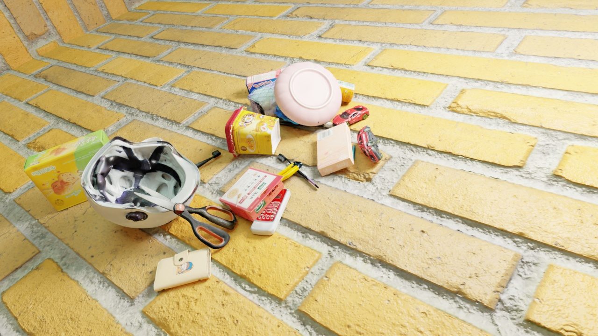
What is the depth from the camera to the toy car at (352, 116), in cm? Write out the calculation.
Edge pixels: (333, 124), (368, 109)
Physical span across the view ≈ 10.3 cm
Span in the image = √((368 - 333)² + (124 - 109)²) = 38 px
Focal length ≈ 430 px
Depth = focal length · physical span / span in the image = 430 · 10.3 / 38 = 116.6 cm
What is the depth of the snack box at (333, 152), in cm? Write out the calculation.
Edge pixels: (335, 125), (335, 171)
Physical span across the view ≈ 11.5 cm
Span in the image = 171 - 125 = 46 px
Depth = focal length · physical span / span in the image = 430 · 11.5 / 46 = 107.5 cm
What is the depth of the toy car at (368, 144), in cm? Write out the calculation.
Edge pixels: (360, 129), (378, 161)
Physical span across the view ≈ 8.9 cm
Span in the image = √((378 - 360)² + (161 - 129)²) = 37 px
Depth = focal length · physical span / span in the image = 430 · 8.9 / 37 = 103.4 cm
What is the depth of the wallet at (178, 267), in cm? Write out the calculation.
Edge pixels: (155, 275), (210, 260)
Physical span across the view ≈ 11.9 cm
Span in the image = √((210 - 155)² + (275 - 260)²) = 57 px
Depth = focal length · physical span / span in the image = 430 · 11.9 / 57 = 89.8 cm
